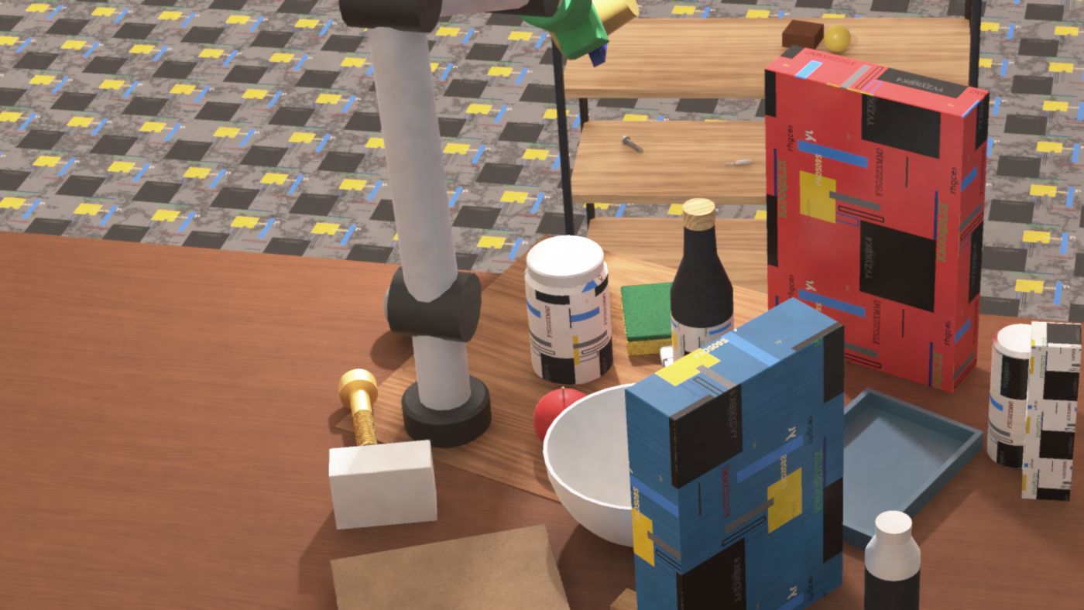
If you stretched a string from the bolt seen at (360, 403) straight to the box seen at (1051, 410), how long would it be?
About 2.2ft

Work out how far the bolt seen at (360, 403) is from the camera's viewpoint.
About 7.3ft

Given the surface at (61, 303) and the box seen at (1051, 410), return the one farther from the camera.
The surface at (61, 303)

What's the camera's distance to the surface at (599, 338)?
About 7.4ft

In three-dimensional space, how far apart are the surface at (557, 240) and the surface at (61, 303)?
About 1.9ft

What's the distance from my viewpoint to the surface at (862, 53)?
About 11.6ft

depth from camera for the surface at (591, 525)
About 6.6ft

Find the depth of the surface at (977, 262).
About 7.1ft

